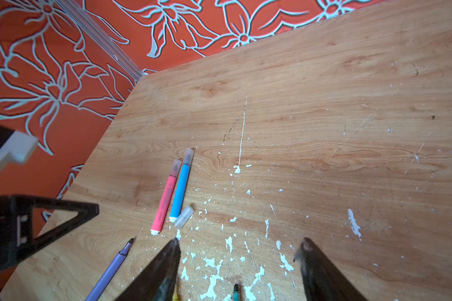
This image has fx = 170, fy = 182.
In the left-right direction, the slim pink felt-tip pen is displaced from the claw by 13.5 centimetres left.
